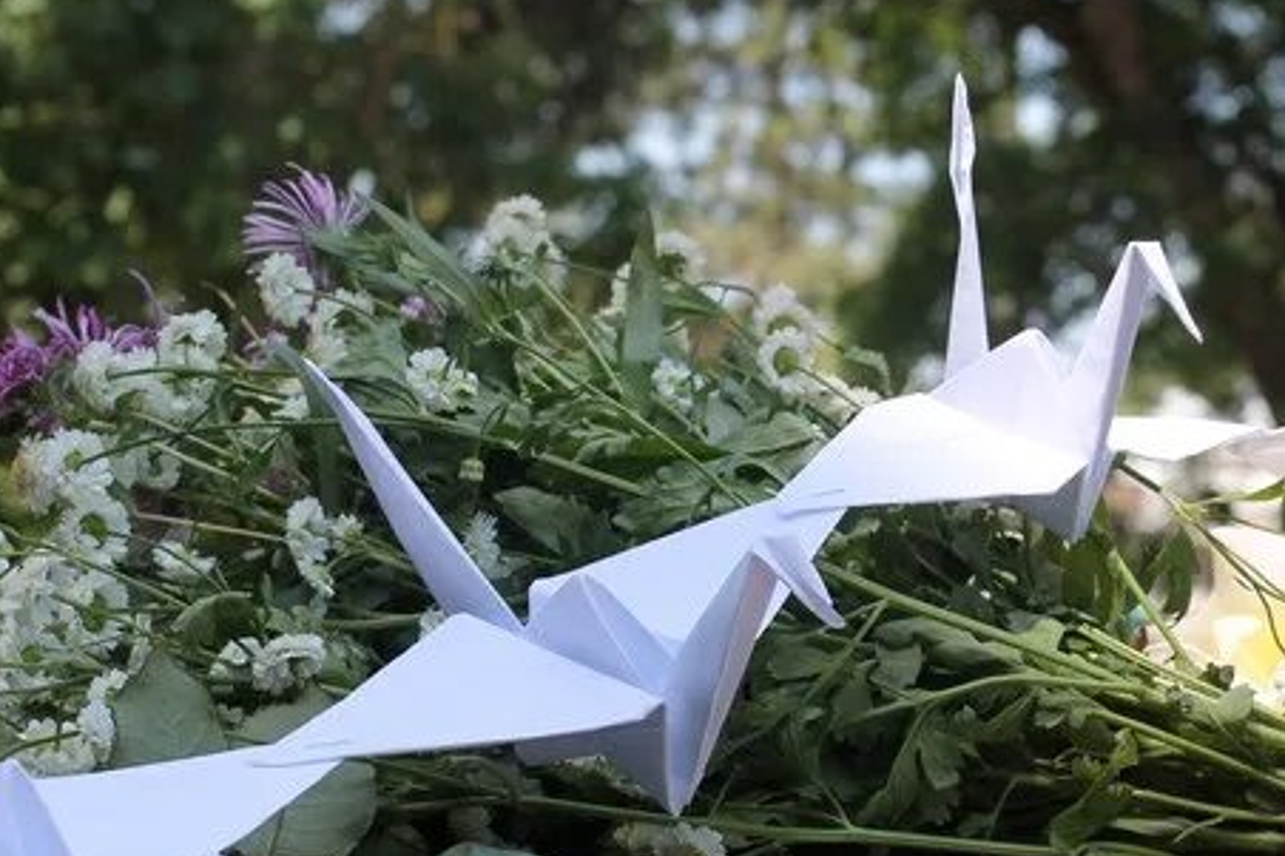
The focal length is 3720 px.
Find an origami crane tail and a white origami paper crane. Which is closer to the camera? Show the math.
Origami crane tail: pixel (968, 254), depth ≈ 121.9 cm
White origami paper crane: pixel (587, 635), depth ≈ 105.2 cm
Compare the depths: 105.2 < 121.9
Answer: white origami paper crane
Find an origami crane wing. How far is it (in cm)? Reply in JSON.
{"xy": [464, 701], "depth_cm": 101.9}
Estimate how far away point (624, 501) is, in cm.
120.2
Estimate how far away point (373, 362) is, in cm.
121.2
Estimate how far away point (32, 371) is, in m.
1.251
